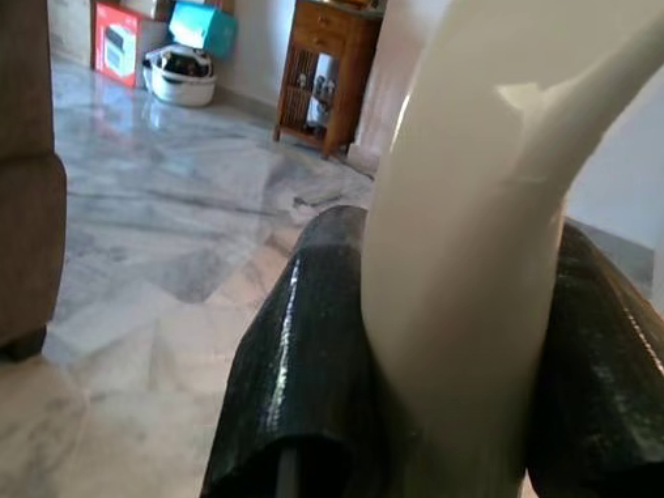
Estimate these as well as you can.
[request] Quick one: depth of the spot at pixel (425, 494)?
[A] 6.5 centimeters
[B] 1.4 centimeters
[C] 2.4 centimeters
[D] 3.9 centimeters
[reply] [A] 6.5 centimeters
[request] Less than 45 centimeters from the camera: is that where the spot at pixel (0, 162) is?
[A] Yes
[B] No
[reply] [B] No
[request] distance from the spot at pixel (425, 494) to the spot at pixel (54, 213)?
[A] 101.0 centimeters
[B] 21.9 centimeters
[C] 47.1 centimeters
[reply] [A] 101.0 centimeters
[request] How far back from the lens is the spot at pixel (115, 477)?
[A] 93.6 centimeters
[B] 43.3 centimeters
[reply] [A] 93.6 centimeters
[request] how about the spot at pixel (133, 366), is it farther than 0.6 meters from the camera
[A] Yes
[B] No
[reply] [A] Yes
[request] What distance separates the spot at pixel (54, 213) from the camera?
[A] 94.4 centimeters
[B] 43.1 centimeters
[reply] [A] 94.4 centimeters
